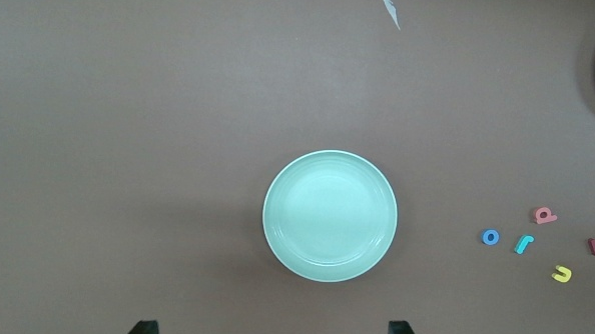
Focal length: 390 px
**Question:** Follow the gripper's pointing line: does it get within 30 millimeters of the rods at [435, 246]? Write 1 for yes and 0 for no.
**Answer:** I can't see the rods here.

**Question:** In this image, how far are the gripper's fingertips from the green plate at [330, 215]?
**Answer:** It's 430 millimeters.

